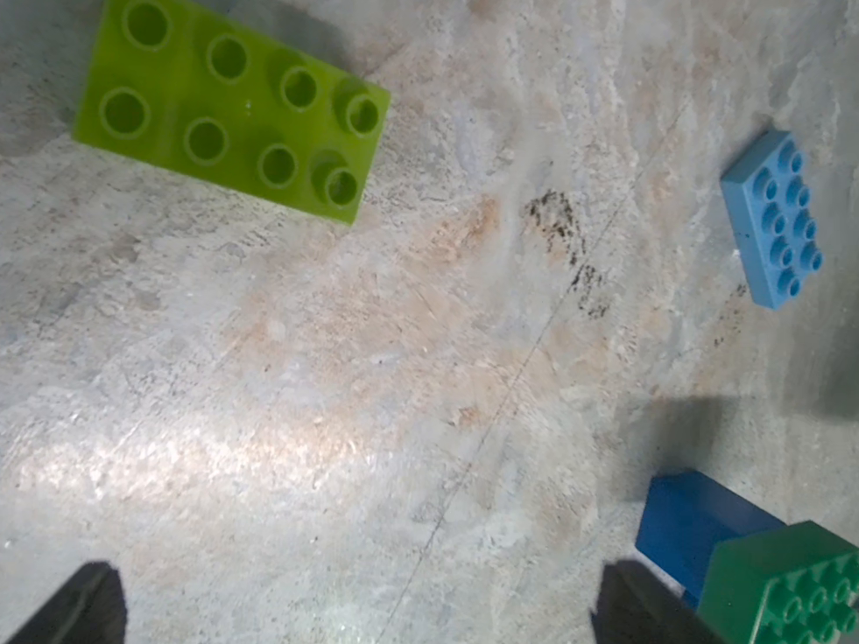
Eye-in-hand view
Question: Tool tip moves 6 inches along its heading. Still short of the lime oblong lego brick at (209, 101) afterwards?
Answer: No.

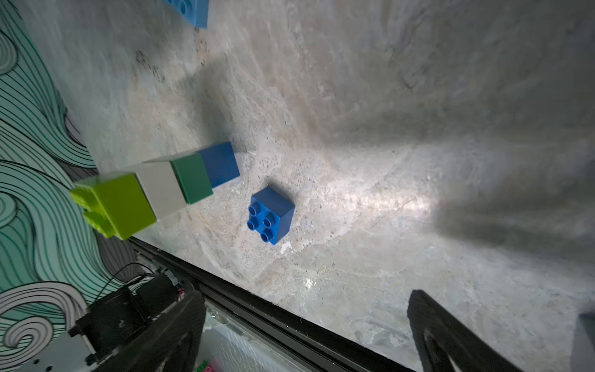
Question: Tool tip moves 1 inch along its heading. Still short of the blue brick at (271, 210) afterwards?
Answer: Yes.

